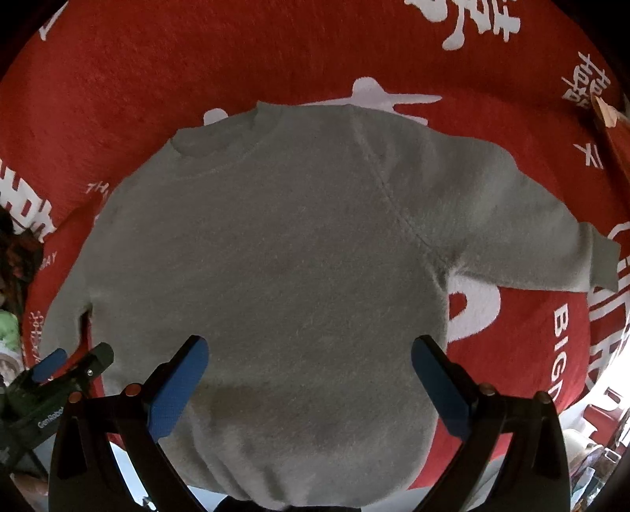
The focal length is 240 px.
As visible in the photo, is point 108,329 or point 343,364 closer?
point 343,364

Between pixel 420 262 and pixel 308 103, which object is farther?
pixel 308 103

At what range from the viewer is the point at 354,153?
211 mm

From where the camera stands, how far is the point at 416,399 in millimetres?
158

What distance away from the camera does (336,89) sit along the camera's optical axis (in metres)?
0.24

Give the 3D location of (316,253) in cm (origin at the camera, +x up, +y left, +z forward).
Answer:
(1.2, -0.6, 19.9)

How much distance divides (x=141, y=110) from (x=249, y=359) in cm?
31.2

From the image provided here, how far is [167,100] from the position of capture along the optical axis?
20.2 cm

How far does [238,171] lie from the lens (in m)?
0.23

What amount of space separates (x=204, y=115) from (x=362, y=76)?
20.4 centimetres

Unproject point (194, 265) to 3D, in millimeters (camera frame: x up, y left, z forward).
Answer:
(2, 112, 220)

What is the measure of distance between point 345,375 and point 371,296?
65mm

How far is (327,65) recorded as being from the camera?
7.99 inches

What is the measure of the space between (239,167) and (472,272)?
0.24 metres

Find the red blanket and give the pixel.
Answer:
(276,51)

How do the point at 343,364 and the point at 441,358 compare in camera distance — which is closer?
the point at 441,358

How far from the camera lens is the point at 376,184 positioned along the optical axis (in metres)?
0.20

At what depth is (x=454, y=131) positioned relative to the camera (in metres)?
0.21
